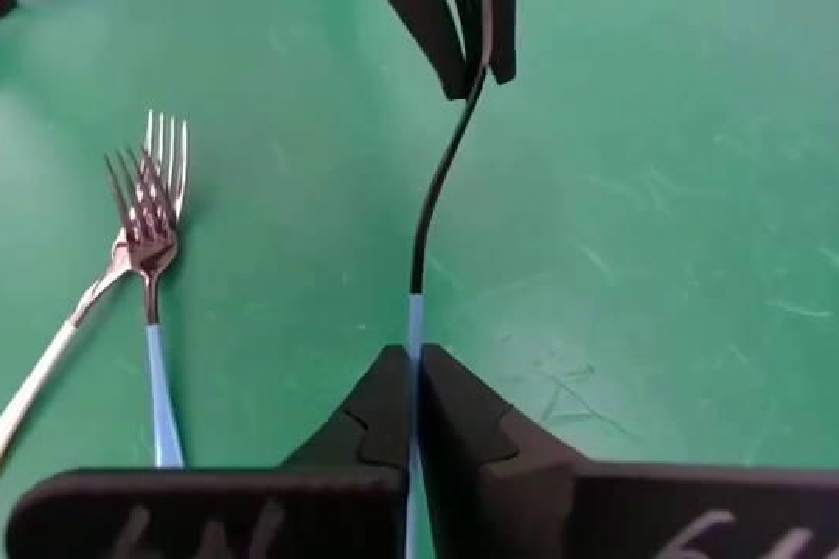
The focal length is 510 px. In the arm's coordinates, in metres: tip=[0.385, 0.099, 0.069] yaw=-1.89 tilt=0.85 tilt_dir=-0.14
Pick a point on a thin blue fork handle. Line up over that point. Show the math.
Thin blue fork handle: at (163, 421)
Where the gripper would land: (430, 428)
Offset right in the image ≈ -0.094 m
Offset up in the image ≈ 0.005 m
Image right, in the arm's axes = (cos(yaw), sin(yaw)) = (cos(-1.89), sin(-1.89)) = (-0.314, -0.949)
Image up, in the arm's axes = (-sin(yaw), cos(yaw)) = (0.949, -0.314)
Move = offset right · image right + offset up · image up = -0.094 · (-0.314, -0.949) + 0.005 · (0.949, -0.314) = (0.034, 0.088) m
New position = tip + move = (0.385, 0.099) + (0.034, 0.088) = (0.419, 0.187) m
Distance to move = √(0.034² + 0.088²) = 0.094 m
Already lined up (within 0.02 m)? 0.094 ≥ 0.02, so no
